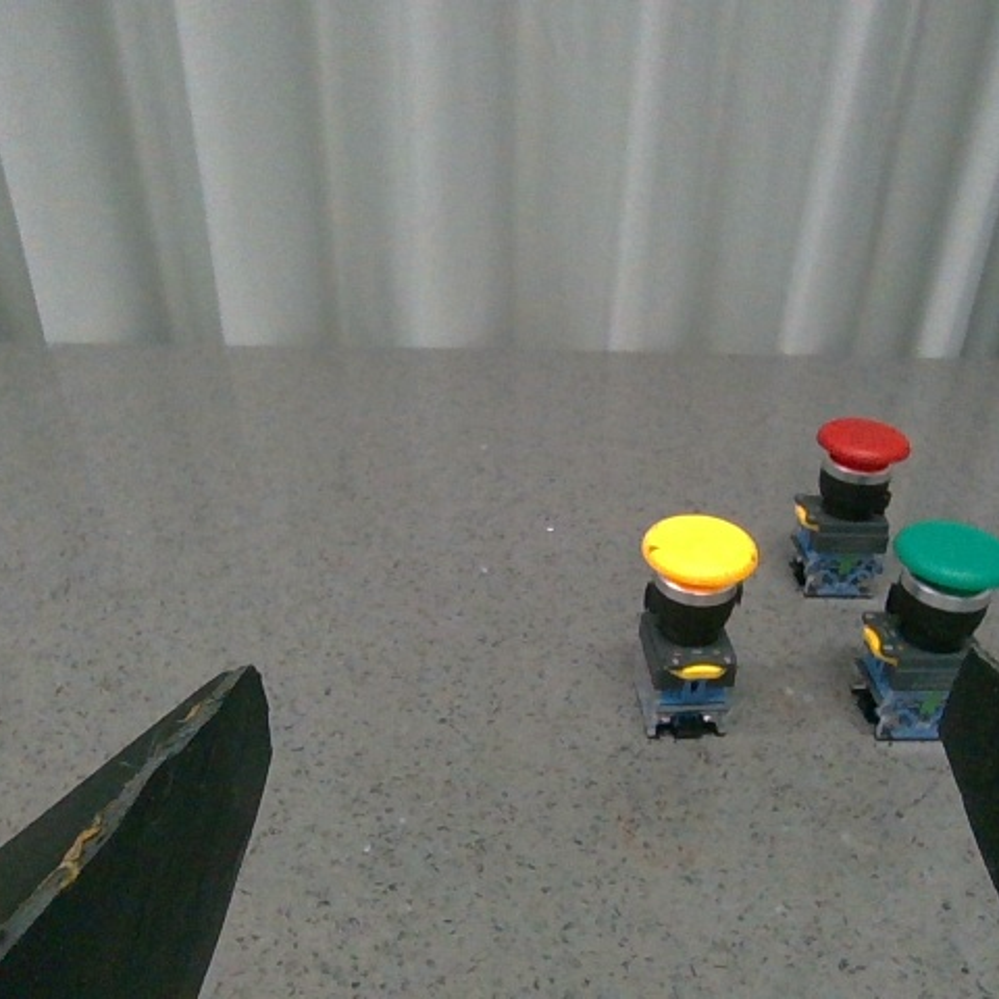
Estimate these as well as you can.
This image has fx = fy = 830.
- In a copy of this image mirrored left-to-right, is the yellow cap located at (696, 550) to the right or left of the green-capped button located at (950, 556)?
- Right.
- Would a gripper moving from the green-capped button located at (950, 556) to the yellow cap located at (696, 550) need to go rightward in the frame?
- No.
